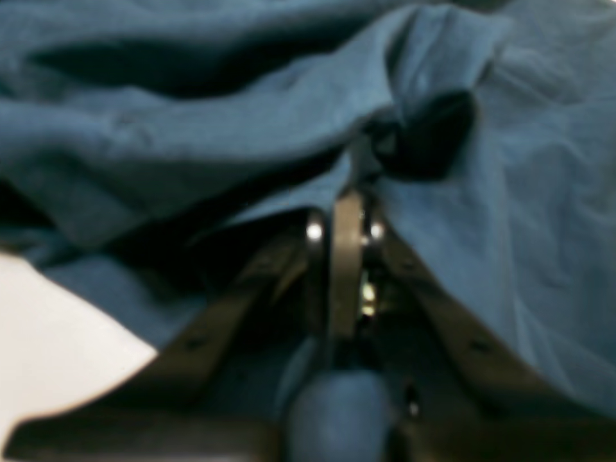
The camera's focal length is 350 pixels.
Compared with point [17, 68], is the t-shirt at [560, 193] farther from the camera?
(1) Yes
(2) No
-> 1
Compared with point [132, 145], is point [242, 41] farther from the camera?
(1) No
(2) Yes
-> 2
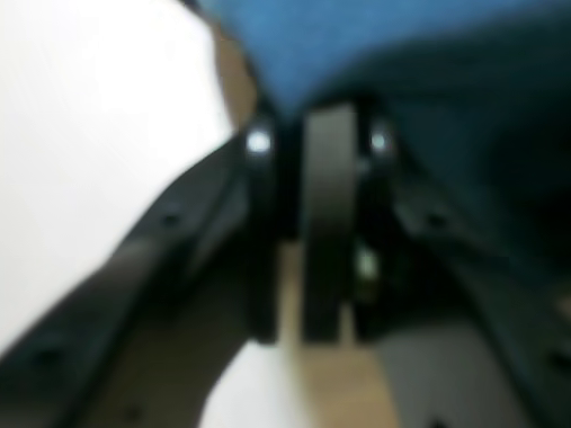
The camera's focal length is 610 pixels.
Compared with point [26, 192], is point [536, 366] farther from the camera?
(1) Yes
(2) No
-> 2
Compared with point [291, 400], is point [27, 192] farther from the camera?
(1) No
(2) Yes
-> 2
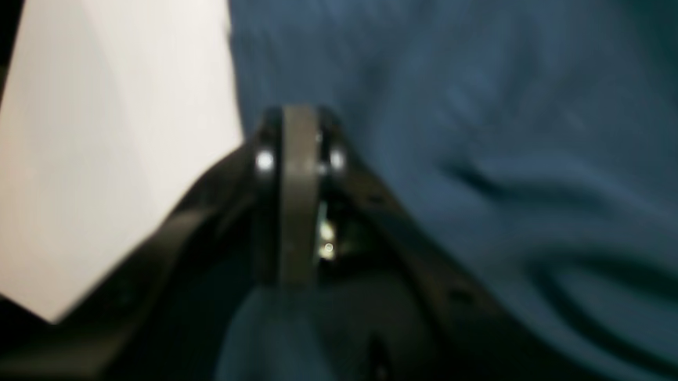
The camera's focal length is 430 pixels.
Compared with point [441, 332], is the shirt at [485, 30] farther from the camera?
(1) No
(2) Yes
-> 2
Compared with point [143, 147], is point [447, 168] farther from the camera?
(1) No
(2) Yes
-> 1
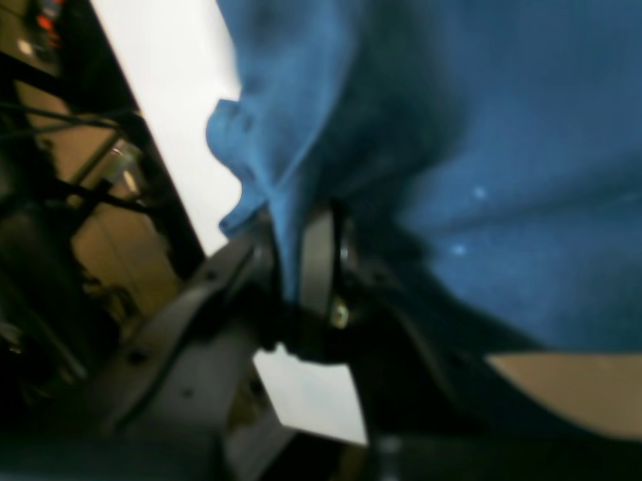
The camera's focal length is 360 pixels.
Compared with point [198, 89], is point [638, 425] farther from the camera?
(1) No
(2) Yes
-> 1
Compared with point [112, 39], is point [207, 100] farther from the camera?
(1) Yes
(2) No
-> 2
